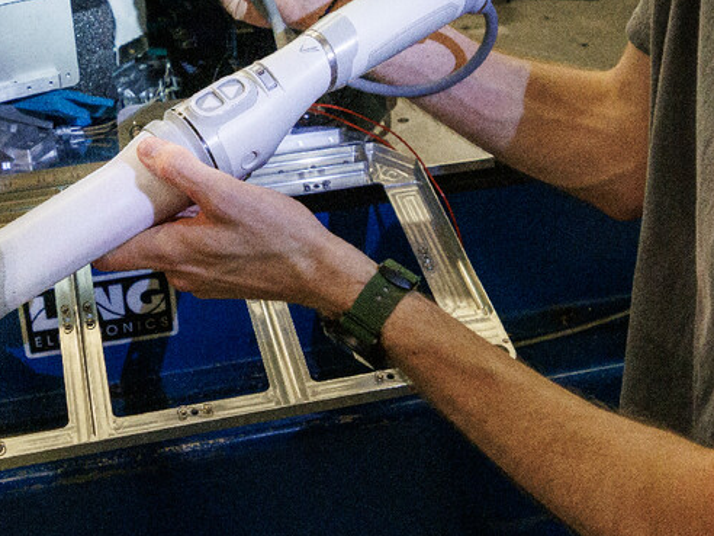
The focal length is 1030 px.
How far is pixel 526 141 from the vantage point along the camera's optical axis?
102 centimetres

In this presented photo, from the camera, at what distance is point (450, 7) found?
2.86 ft

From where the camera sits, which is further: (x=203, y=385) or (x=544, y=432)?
(x=203, y=385)

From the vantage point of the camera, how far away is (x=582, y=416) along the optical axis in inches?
29.8

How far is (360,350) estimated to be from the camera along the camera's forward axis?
2.69 feet

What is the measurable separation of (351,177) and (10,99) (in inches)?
13.2

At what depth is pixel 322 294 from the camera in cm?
80

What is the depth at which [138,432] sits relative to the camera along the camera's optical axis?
0.87 m

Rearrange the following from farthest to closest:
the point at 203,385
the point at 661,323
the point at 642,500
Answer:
the point at 203,385 → the point at 661,323 → the point at 642,500

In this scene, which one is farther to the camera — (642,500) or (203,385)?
(203,385)

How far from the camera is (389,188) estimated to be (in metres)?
1.03

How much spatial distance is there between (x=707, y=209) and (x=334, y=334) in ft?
1.01

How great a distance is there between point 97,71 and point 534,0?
0.69 meters

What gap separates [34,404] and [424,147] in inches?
19.5

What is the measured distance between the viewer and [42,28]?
877 millimetres

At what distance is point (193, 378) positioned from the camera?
113cm

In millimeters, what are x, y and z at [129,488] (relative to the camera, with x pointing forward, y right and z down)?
(1046, -228, 219)

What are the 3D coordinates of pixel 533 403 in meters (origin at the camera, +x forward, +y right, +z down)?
(0.77, 0.13, 0.10)

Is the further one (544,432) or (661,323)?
(661,323)

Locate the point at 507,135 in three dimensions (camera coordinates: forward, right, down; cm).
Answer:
(102, 15, -13)

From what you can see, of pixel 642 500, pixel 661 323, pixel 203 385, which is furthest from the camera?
pixel 203 385

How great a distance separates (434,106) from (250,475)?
1.38 ft

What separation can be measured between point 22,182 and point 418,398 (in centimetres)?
45
